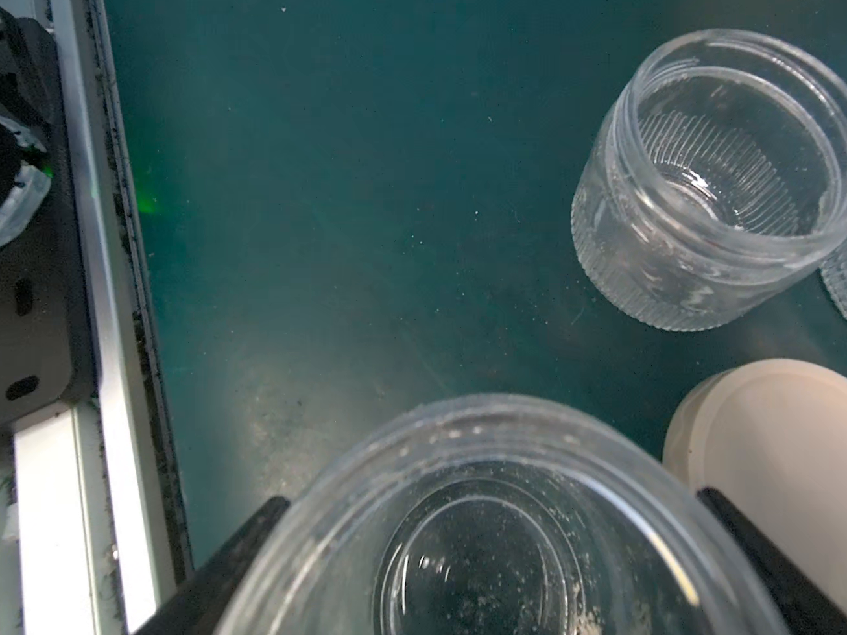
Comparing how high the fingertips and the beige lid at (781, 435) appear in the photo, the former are lower.
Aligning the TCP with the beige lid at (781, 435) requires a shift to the right.
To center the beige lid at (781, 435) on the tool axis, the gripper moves 4 inches right and 1 inch down.
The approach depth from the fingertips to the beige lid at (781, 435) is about 2 inches.
